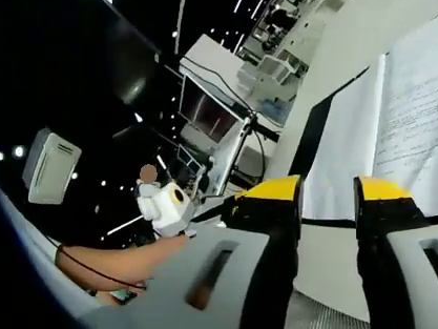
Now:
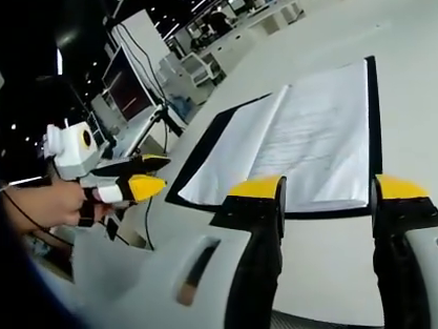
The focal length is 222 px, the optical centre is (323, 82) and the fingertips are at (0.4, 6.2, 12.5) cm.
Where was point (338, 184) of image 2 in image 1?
out of view
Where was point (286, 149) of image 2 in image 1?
[412, 134]
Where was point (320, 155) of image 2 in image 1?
out of view
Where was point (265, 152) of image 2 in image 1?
[385, 144]
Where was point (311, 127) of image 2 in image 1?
[436, 97]
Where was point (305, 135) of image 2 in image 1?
[431, 109]
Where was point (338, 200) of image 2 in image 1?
out of view
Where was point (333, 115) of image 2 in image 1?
out of view
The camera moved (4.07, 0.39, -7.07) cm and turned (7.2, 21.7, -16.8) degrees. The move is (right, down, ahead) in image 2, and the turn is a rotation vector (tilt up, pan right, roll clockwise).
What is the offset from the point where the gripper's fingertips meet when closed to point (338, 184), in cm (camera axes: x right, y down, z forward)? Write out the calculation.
Match in image 1: out of view, so can't triangulate
Estimated depth ≈ 21.7 cm
Right of the camera ≈ 1.6 cm
Down from the camera ≈ 10.8 cm
Offset = (right, down, depth) − fingertips = (1.6, 10.8, 21.7) − (0.4, 6.2, 12.5) = (1.2, 4.6, 9.2) cm
Would closing now pinch that exact spot? no
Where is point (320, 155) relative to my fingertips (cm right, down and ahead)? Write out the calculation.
Match in image 1: out of view, so can't triangulate
Estimated depth ≈ 27.1 cm
Right of the camera ≈ -0.3 cm
Down from the camera ≈ 9.2 cm
Offset = (right, down, depth) − fingertips = (-0.3, 9.2, 27.1) − (0.4, 6.2, 12.5) = (-0.7, 3.0, 14.6) cm
Would closing now pinch that exact spot? no
